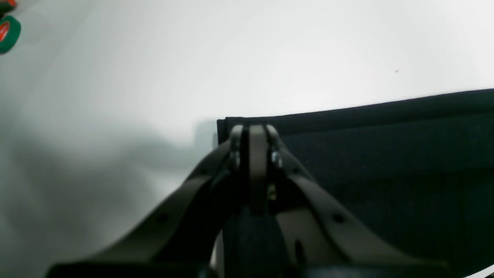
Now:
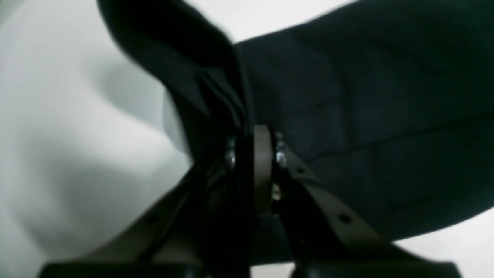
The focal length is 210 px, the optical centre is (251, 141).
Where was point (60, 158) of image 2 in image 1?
[150, 117]
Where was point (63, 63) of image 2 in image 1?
[162, 40]
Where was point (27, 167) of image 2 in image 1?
[118, 119]
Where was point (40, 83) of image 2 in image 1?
[139, 52]
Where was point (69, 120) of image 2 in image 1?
[163, 87]
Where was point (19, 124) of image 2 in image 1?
[114, 82]
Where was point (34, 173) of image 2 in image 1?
[124, 124]
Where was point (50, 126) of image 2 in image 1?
[144, 89]
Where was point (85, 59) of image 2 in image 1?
[184, 41]
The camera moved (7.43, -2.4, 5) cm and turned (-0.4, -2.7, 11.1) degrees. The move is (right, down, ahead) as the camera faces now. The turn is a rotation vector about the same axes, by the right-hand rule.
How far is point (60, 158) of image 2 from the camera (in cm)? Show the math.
Same point in image 1: (150, 117)
Lens distortion: small
With the camera's turn undone = (150, 117) rotated by (0.4, 2.7, -11.1) degrees = (159, 135)
Parallax in x = 159 - 60 = 99 px
Pixels from centre = 159 - 251 = -92 px
Depth = (focal length · move right - pixels from centre · move ahead) / parallax = (210 · 7.43 - (-92) · 5) / 99 = (1560.3 - (-460)) / 99 = 2020.3 / 99 = 20.4 cm
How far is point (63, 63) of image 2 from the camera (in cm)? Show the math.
Same point in image 1: (162, 40)
Lens distortion: small
With the camera's turn undone = (162, 40) rotated by (0.4, 2.7, -11.1) degrees = (156, 58)
Parallax in x = 156 - 63 = 93 px
Pixels from centre = 156 - 251 = -95 px
Depth = (focal length · move right - pixels from centre · move ahead) / parallax = (210 · 7.43 - (-95) · 5) / 93 = (1560.3 - (-475)) / 93 = 2035.3 / 93 = 21.9 cm
